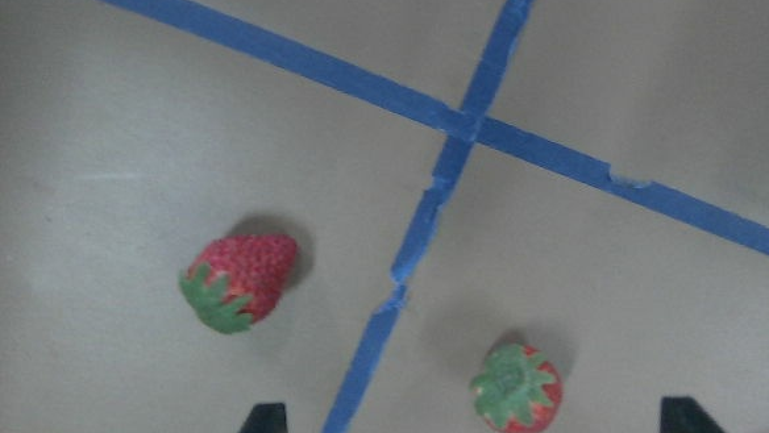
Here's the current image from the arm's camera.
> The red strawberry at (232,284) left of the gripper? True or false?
true
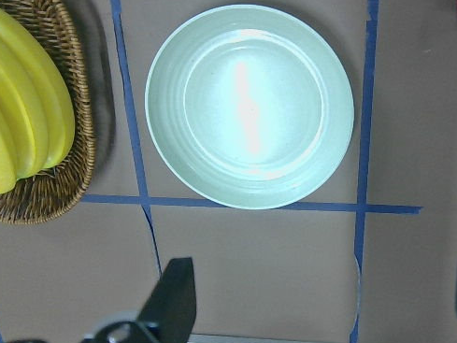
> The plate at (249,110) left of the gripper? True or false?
true
